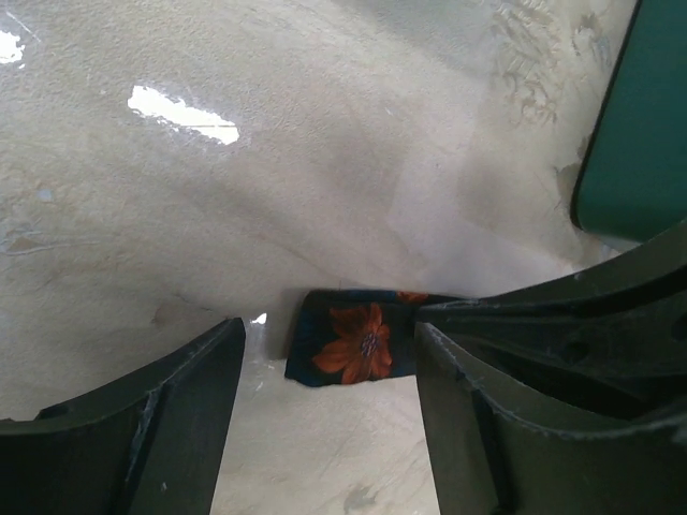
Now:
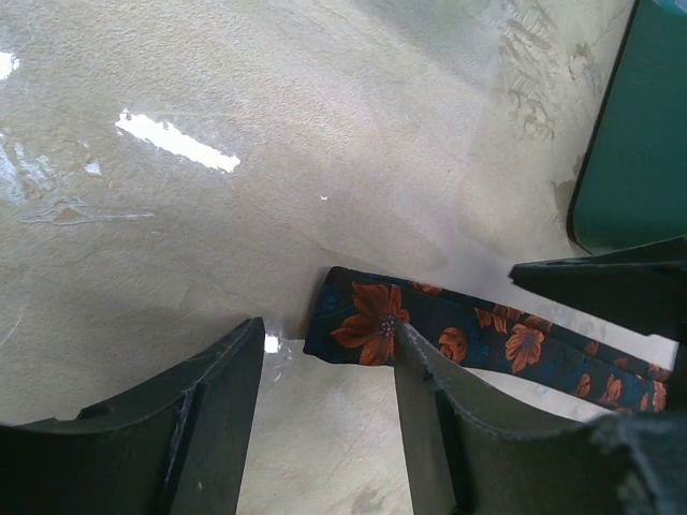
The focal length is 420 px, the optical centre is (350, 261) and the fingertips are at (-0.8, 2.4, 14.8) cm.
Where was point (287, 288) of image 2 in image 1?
[263, 298]
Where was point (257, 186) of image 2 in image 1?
[224, 198]
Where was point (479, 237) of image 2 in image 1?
[473, 231]
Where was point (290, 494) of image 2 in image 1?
[279, 495]
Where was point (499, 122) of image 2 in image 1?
[493, 108]
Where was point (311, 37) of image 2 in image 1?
[276, 34]
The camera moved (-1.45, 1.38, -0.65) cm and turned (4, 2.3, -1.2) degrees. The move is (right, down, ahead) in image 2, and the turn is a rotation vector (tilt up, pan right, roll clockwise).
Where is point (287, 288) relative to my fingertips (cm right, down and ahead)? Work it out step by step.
Match in image 1: (263, 298)
Lens distortion: small
Corrected for the turn = (263, 298) rotated by (-4, -2.3, 1.2) degrees = (243, 326)
Parallax in x = 243 - 287 = -44 px
Pixels from centre = 243 - 350 = -107 px
Depth = (focal length * move right - pixels from centre * move ahead) / parallax = (420 * (-1.45) - (-107) * (-0.65)) / (-44) = (-609 - 69.55) / (-44) = -678.55 / (-44) = 15.4 cm
Right of the camera = (x - centre x) * depth / focal length = (287 - 350) * 15.4 / 420 = -2.3 cm
Down from the camera = (y - centre y) * depth / focal length = (288 - 261) * 15.4 / 420 = 1.0 cm
Offset = (right, down, depth) - fingertips = (-2.3, 1.0, 15.4) - (-0.8, 2.4, 14.8) = (-1.5, -1.4, 0.6) cm
Would the fingertips close on that exact spot? maybe
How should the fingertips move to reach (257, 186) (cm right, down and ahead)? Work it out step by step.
Match in image 1: (224, 198)
Lens distortion: small
Corrected for the turn = (224, 198) rotated by (-4, -2.3, 1.2) degrees = (208, 224)
Parallax in x = 208 - 257 = -49 px
Pixels from centre = 208 - 350 = -142 px
Depth = (focal length * move right - pixels from centre * move ahead) / parallax = (420 * (-1.45) - (-142) * (-0.65)) / (-49) = (-609 - 92.3) / (-49) = -701.3 / (-49) = 14.3 cm
Right of the camera = (x - centre x) * depth / focal length = (257 - 350) * 14.3 / 420 = -3.2 cm
Down from the camera = (y - centre y) * depth / focal length = (186 - 261) * 14.3 / 420 = -2.6 cm
Offset = (right, down, depth) - fingertips = (-3.2, -2.6, 14.3) - (-0.8, 2.4, 14.8) = (-2.4, -5.0, -0.5) cm
Would the fingertips close on that exact spot? no
